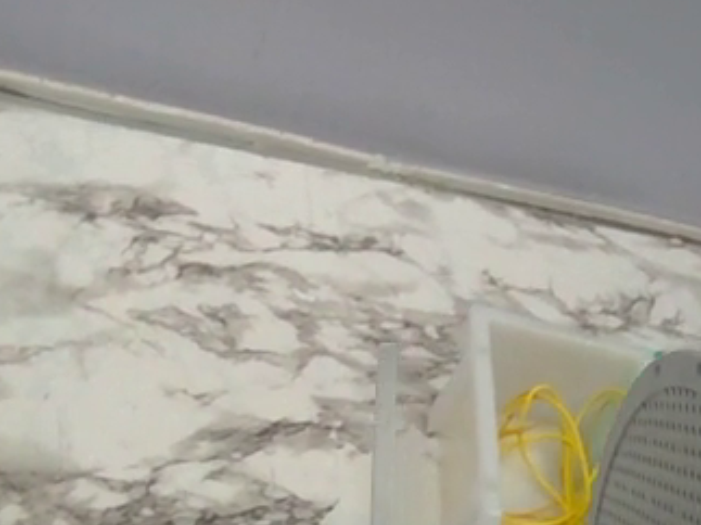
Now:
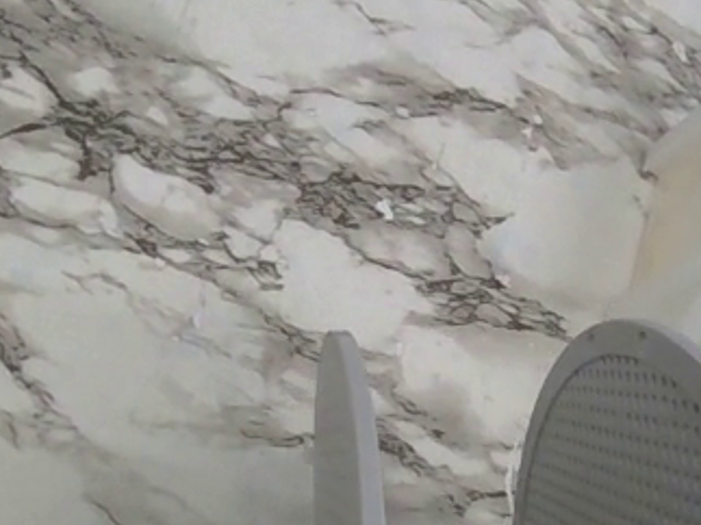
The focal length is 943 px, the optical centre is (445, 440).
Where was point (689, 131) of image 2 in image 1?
[452, 391]
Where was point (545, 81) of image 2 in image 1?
[336, 392]
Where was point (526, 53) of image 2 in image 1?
[315, 377]
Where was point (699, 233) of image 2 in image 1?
[468, 479]
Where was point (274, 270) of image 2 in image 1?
out of view
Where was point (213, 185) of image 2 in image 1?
out of view
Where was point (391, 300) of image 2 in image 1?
out of view
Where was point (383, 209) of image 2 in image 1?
out of view
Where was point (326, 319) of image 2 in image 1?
out of view
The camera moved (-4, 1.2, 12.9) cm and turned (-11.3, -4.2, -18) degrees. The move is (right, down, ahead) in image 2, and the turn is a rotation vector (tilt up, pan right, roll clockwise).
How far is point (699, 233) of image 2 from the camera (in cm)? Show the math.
In image 1: (468, 479)
Lens distortion: small
With the camera's turn undone = (468, 479) rotated by (11.3, 4.2, 18) degrees = (553, 311)
Disparity in x = 553 − 699 = -146 px
Pixels from centre = 553 − 445 = 108 px
Depth = (focal length × move right − pixels from centre × move ahead) ÷ disparity = (943 × (-4) − 108 × 12.9) ÷ (-146) = (-3772 − 1393.2) ÷ (-146) = -5165.2 ÷ (-146) = 35.4 cm
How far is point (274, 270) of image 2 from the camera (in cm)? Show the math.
In image 1: out of view, so can't triangulate
Estimated depth ≈ 33.6 cm
